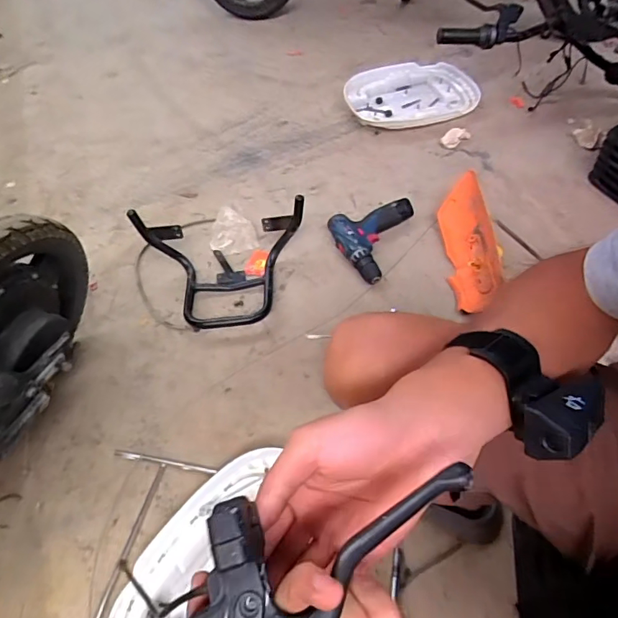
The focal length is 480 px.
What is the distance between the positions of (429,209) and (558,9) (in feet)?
2.402

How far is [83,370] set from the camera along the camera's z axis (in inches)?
35.17

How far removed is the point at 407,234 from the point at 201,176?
21.26 inches

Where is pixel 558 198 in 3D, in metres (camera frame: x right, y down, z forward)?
(0.578, -0.255, 1.079)

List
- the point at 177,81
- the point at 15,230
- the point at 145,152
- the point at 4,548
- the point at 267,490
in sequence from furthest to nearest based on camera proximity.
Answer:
the point at 177,81
the point at 145,152
the point at 4,548
the point at 15,230
the point at 267,490

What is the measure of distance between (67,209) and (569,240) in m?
1.148

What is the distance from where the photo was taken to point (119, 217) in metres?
1.122

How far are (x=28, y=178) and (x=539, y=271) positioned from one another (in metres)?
1.270

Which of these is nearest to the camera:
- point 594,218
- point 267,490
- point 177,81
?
point 267,490

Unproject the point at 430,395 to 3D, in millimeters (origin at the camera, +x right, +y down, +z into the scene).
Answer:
(75, 53, 292)

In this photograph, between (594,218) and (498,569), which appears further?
(594,218)

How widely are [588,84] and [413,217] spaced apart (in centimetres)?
77.6

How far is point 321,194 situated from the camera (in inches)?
44.72

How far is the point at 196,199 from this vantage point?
114.3cm

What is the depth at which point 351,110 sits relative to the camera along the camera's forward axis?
1.323 meters

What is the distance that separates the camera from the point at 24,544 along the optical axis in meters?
0.731

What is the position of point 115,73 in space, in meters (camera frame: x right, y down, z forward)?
(-0.643, -0.788, 1.587)

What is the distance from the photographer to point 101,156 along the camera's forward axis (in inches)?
49.48

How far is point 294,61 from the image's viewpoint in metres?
1.536

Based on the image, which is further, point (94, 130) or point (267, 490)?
point (94, 130)

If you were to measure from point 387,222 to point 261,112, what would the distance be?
596 mm

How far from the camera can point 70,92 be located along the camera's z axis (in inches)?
58.52

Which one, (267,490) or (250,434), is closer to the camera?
(267,490)
